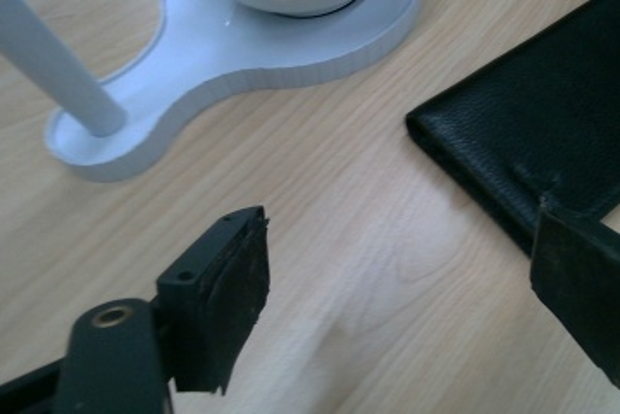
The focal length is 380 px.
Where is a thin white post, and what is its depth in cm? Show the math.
Location: (26, 42)
Edges: (38, 83), (69, 52)
Size in pixels = √((69 − 38)² + (83 − 52)²) = 44 px
Real size ≈ 1.8 cm
Distance = focal length × real size ÷ size in pixels = 380 × 1.8 ÷ 44 = 15.5 cm
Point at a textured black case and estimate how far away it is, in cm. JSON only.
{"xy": [557, 128], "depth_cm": 17.5}
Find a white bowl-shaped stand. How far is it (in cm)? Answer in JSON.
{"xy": [226, 49], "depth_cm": 21.2}
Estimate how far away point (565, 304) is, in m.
0.087
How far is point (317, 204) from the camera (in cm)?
18.0
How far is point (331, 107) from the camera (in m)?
0.206
